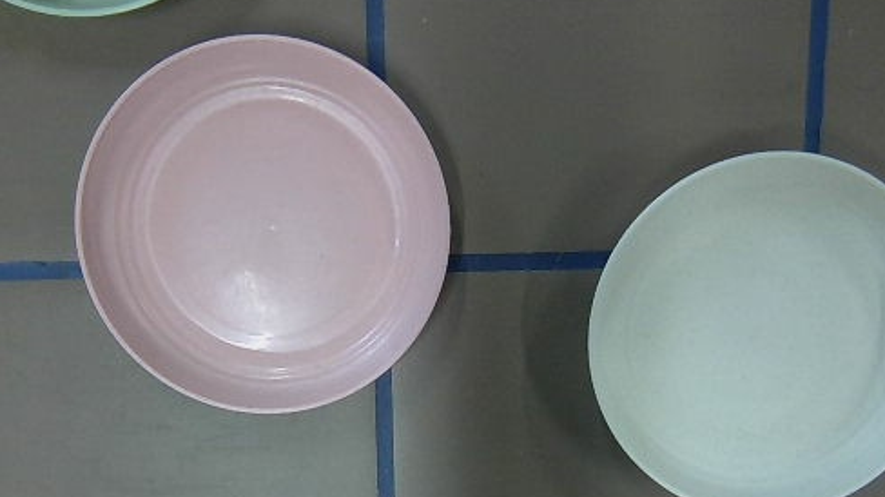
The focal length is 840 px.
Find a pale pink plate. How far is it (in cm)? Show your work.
Position in the image: (262, 209)
Edges: (262, 37), (262, 410)
Size in the image = 410 - 37 = 373 px
Real size ≈ 20.1 cm
Distance from the camera = focal length * real size / size in the image = 840 * 20.1 / 373 = 45.3 cm
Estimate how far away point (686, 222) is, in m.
0.464
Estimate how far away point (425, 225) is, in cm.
46.6
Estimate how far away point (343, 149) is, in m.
0.466
